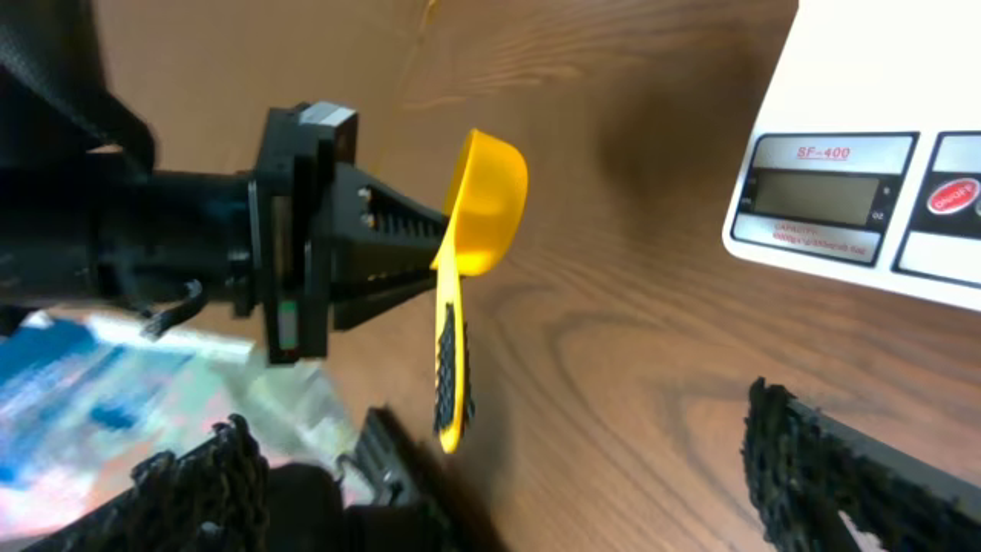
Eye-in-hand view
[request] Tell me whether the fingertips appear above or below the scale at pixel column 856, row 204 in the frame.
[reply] Below.
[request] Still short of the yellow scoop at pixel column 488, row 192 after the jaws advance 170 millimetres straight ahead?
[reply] No.
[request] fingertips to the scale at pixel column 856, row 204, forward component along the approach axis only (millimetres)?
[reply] 130 millimetres.
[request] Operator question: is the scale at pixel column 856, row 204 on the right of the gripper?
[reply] Yes.
